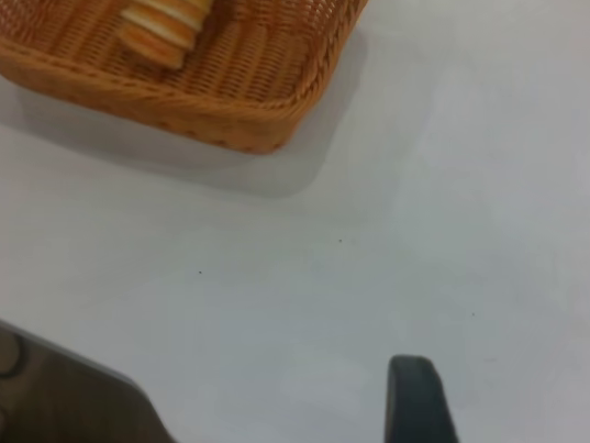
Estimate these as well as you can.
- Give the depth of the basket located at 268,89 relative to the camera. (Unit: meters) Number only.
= 0.535
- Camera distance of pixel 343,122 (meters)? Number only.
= 0.536
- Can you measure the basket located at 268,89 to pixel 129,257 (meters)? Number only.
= 0.176
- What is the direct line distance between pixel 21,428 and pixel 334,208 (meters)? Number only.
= 0.986
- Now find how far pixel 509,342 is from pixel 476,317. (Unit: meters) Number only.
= 0.026
